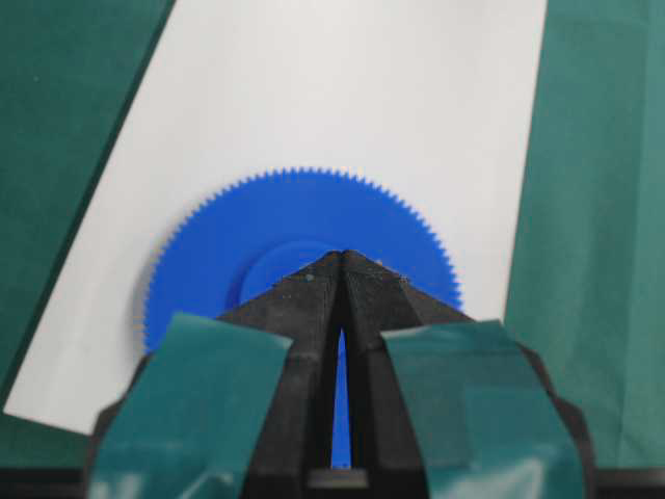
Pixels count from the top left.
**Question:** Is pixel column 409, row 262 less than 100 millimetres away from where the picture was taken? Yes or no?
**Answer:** No

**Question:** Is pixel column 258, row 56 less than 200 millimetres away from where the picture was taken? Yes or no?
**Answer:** No

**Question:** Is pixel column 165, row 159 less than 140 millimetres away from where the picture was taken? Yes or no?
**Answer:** No

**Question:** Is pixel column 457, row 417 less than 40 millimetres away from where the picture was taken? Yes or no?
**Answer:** No

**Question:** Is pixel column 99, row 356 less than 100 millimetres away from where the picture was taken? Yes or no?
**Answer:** No

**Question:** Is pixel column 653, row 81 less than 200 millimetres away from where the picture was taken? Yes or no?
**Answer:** No

